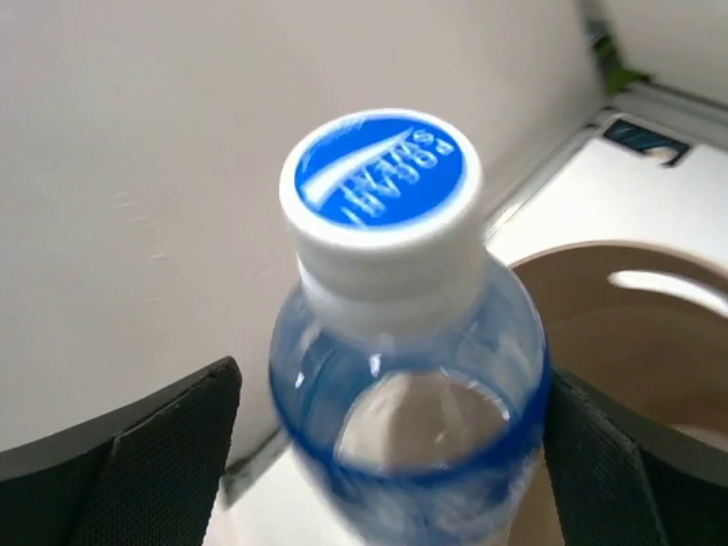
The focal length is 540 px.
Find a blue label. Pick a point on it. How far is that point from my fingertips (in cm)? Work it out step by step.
Where the fingertips would meet: at (386, 373), depth ~ 14.9 cm
Blue label: at (383, 171), depth ~ 8.7 cm
Forward = object depth - fingertip depth = 8.7 - 14.9 = -6.2 cm
Right of the fingertips ~ 0.2 cm
Down from the fingertips ~ -3.9 cm
Total distance = sqrt(forward**2 + right**2 + down**2) = sqrt((-6.2)**2 + 0.2**2 + (-3.9)**2) = 7.3 cm
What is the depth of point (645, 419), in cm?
10.2
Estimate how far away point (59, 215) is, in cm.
46.6
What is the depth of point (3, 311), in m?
0.49
